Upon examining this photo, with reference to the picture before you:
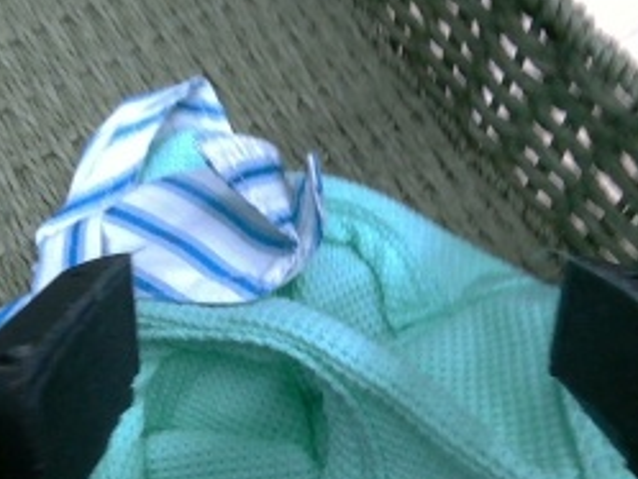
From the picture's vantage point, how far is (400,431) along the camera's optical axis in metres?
0.120

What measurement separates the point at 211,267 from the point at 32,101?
0.111 metres

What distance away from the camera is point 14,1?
0.685 ft

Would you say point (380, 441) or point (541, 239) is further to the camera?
point (541, 239)

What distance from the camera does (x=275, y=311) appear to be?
131 millimetres

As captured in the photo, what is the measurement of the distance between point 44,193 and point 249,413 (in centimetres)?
10.1

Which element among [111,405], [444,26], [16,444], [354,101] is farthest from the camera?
[354,101]

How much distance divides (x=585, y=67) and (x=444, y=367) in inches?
3.00

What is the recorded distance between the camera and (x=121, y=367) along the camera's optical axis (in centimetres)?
8.7

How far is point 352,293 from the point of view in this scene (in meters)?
0.165

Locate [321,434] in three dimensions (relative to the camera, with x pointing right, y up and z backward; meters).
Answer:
(0.001, -0.049, -0.138)

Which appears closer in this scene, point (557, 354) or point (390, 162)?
point (557, 354)

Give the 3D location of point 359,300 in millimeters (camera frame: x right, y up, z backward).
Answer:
(12, -18, -165)

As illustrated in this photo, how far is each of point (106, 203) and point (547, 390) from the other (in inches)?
4.59

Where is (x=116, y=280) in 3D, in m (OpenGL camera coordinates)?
(-0.032, -0.006, -0.086)

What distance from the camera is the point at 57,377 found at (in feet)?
0.220

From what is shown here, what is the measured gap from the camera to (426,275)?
0.163 m

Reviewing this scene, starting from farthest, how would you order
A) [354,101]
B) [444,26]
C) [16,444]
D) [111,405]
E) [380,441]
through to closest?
[354,101] > [444,26] > [380,441] > [111,405] > [16,444]

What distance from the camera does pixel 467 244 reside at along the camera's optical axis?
6.61 inches

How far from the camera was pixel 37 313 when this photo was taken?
0.240 ft

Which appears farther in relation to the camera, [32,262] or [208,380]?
[32,262]

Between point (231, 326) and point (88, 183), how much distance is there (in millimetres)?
62
